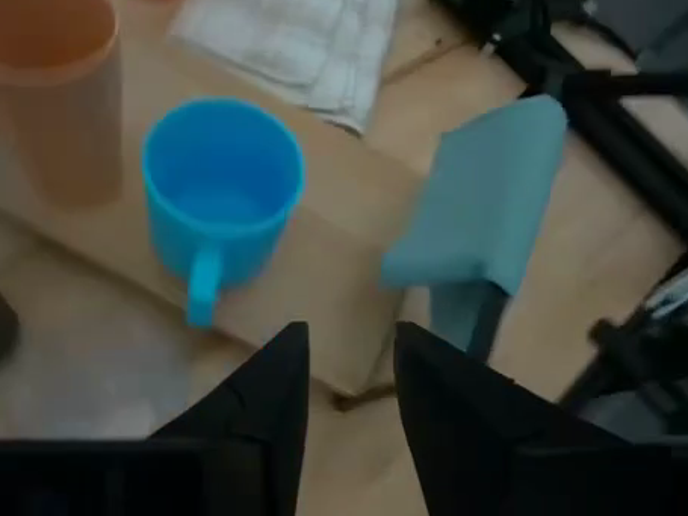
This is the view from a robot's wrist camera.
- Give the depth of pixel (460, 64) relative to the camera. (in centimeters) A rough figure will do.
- 57 cm.
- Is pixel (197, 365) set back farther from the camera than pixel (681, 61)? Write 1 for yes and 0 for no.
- 0
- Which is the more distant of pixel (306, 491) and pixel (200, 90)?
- Pixel (200, 90).
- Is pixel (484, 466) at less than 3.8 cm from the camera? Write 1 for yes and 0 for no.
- 0
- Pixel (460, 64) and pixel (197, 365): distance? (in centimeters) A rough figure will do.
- 44 cm.
